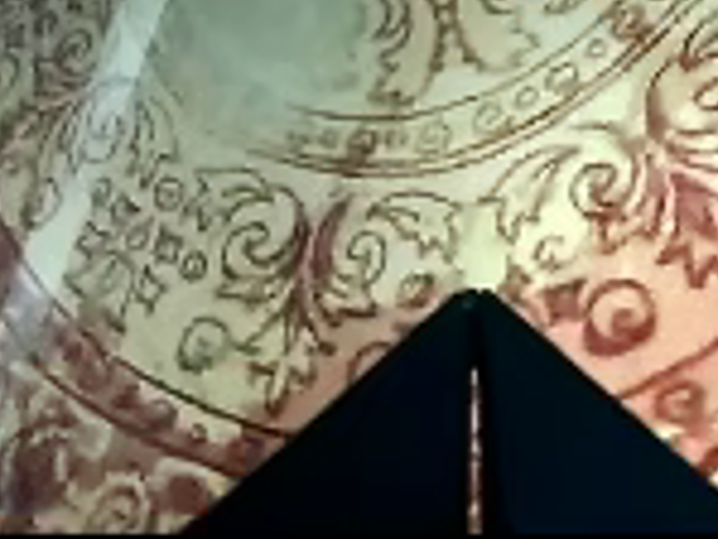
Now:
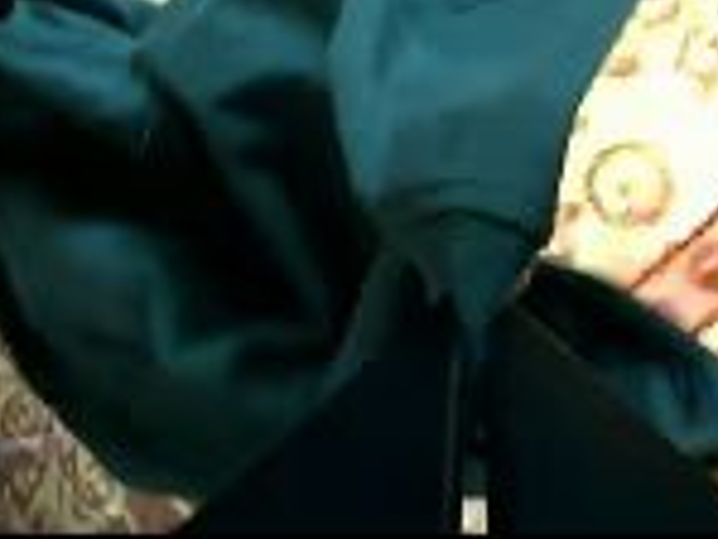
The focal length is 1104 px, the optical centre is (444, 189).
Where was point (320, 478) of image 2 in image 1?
on the gripper
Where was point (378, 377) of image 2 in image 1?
on the gripper
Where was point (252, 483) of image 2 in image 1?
on the gripper
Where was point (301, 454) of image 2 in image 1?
on the gripper
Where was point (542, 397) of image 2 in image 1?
on the gripper
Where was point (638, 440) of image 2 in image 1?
on the gripper
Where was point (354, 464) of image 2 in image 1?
on the gripper
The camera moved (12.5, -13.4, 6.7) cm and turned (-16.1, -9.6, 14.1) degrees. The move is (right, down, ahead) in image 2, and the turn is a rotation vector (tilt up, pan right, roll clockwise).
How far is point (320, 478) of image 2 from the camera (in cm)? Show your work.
Same point in image 1: it moves with the camera, so can't triangulate
Estimated depth ≈ 10.7 cm
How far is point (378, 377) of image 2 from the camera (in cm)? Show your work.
Same point in image 1: it moves with the camera, so can't triangulate
Estimated depth ≈ 13.2 cm
